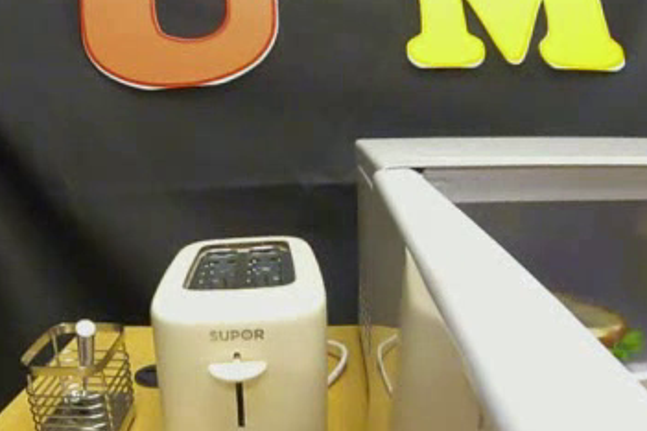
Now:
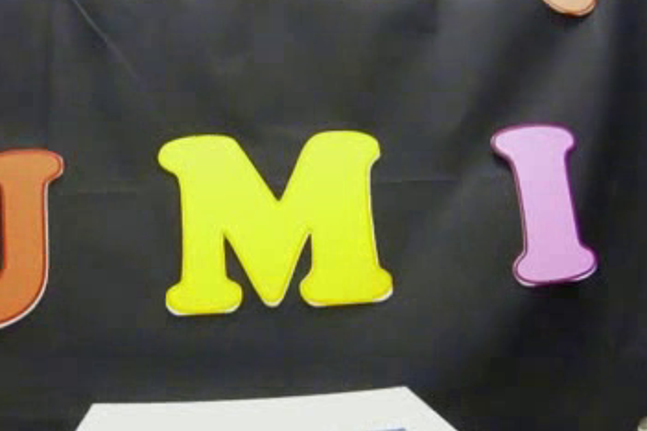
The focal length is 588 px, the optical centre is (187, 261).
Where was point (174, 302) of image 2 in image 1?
[415, 54]
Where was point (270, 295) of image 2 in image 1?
[512, 53]
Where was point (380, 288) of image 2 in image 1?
[614, 58]
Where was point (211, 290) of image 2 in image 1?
[452, 44]
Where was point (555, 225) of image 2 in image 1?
out of view
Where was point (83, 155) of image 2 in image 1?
out of view
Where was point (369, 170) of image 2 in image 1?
out of view
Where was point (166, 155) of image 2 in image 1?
out of view
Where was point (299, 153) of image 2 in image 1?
out of view
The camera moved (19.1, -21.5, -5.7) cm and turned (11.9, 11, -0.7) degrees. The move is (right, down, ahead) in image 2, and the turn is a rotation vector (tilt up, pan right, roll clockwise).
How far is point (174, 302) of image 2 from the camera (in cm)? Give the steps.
Same point in image 1: (415, 54)
Lens distortion: too large to triangulate
Depth ~ 89.2 cm
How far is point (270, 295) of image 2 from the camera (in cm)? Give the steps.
Same point in image 1: (512, 53)
Lens distortion: too large to triangulate
Depth ~ 90.6 cm
